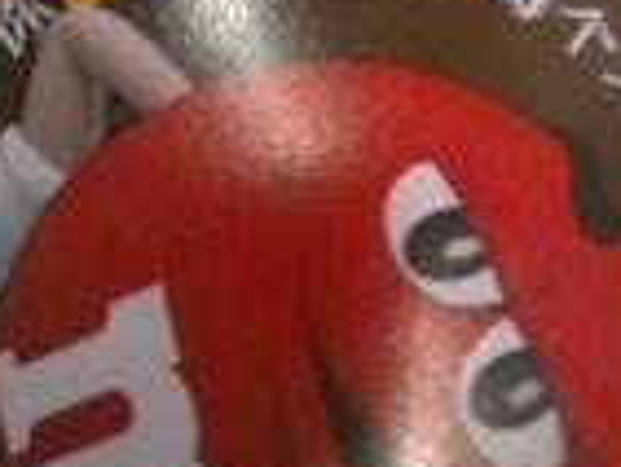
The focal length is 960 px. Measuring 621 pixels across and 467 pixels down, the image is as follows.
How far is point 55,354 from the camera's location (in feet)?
0.203

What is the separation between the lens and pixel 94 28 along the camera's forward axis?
0.210ft

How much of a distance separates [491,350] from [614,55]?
2.2cm

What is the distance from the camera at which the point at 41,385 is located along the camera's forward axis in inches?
2.43

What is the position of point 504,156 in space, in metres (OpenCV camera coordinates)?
(0.013, -0.005, 0.068)

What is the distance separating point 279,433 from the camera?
0.064m

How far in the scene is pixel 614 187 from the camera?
6.9 cm

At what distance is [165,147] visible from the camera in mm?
64

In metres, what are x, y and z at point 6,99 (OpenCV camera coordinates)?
(-0.021, -0.009, 0.062)

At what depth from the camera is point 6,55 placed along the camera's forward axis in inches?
2.46

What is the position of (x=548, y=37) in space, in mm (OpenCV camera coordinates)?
(16, -13, 68)

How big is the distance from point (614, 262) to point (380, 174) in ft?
0.055

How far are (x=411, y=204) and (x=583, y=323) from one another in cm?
1.4

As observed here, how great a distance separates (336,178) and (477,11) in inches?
0.59

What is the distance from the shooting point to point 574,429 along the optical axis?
0.068 meters

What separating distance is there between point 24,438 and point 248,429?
0.049 ft

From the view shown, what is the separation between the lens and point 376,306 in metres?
0.066
